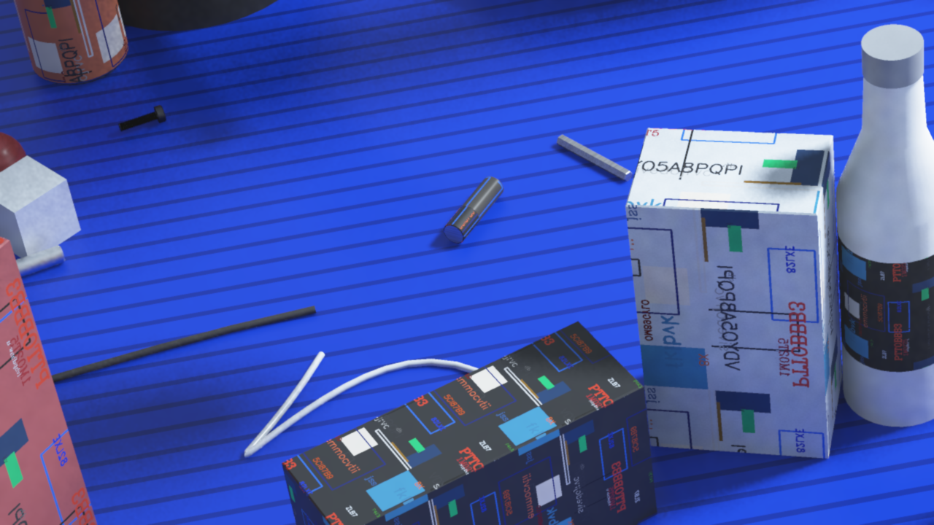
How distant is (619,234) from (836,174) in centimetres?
13.8

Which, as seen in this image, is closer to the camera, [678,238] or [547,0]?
[678,238]

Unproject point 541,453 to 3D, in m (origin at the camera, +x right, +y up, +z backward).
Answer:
(0.037, -0.095, -1.266)

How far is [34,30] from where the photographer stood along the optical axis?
1681mm

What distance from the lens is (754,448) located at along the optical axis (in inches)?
53.55

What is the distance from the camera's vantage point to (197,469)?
1407mm

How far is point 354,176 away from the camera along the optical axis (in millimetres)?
1593

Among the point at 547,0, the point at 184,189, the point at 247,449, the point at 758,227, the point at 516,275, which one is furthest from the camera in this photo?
the point at 547,0

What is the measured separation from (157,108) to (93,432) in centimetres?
29.2

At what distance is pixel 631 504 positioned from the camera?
1322 millimetres

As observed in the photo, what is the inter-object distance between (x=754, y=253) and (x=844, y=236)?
0.198 feet

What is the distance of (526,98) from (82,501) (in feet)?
1.422

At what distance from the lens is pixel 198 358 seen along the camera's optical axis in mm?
1478

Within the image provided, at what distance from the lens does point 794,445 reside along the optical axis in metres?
1.352

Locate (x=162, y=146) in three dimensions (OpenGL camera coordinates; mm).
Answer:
(-196, 75, -1642)

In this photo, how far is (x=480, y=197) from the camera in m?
1.539

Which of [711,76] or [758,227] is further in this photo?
[711,76]
